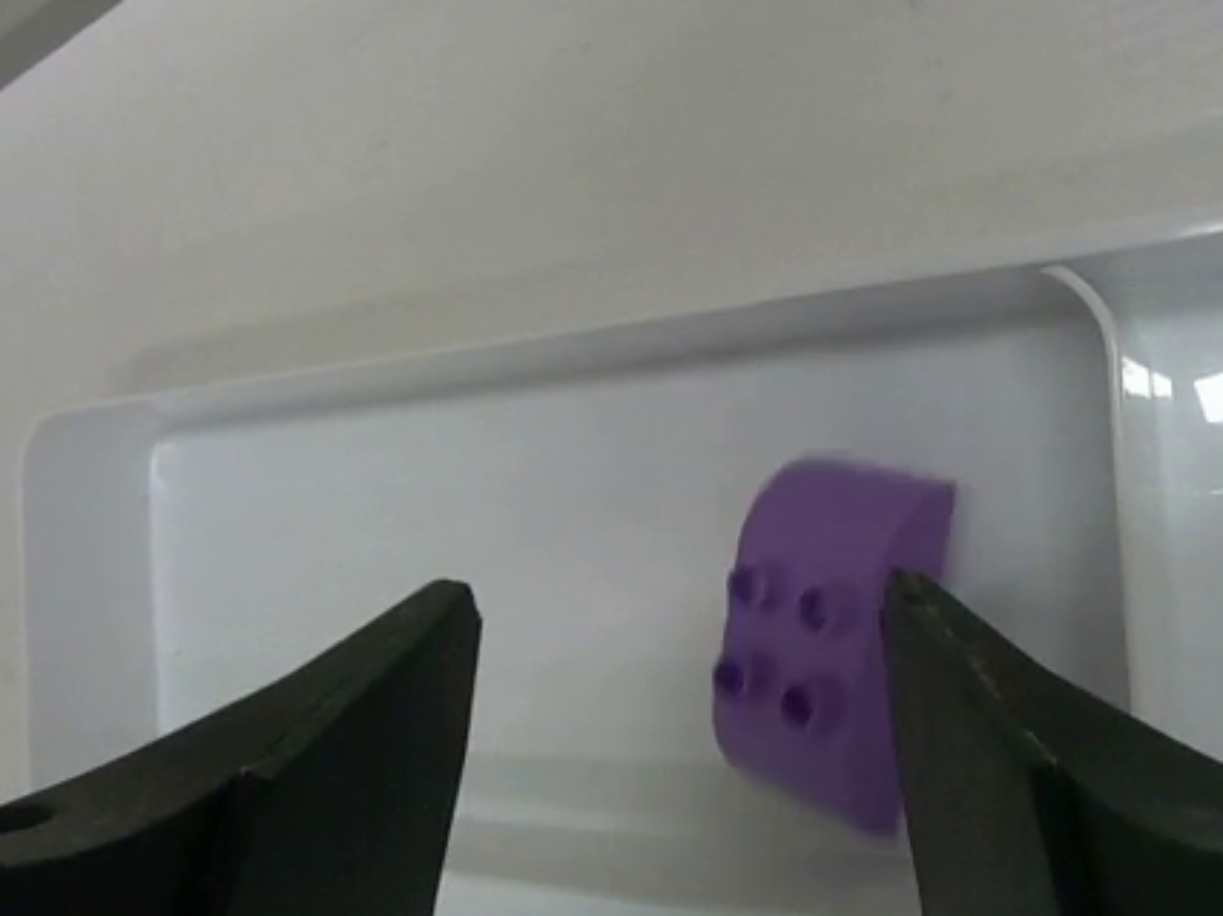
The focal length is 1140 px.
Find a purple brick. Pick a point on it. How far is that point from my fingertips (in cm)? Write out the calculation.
Where the fingertips would meet: at (677, 600), depth: about 14.9 cm
Purple brick: at (828, 633), depth: about 18.7 cm
Forward = object depth - fingertip depth = 18.7 - 14.9 = 3.8 cm
Right of the fingertips: about 2.3 cm
Down from the fingertips: about 1.0 cm
Total distance = sqrt(forward^2 + right^2 + down^2) = sqrt(3.8^2 + 2.3^2 + 1.0^2) = 4.6 cm
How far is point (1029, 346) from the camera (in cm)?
20.1
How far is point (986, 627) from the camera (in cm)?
12.0
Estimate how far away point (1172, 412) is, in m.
0.190
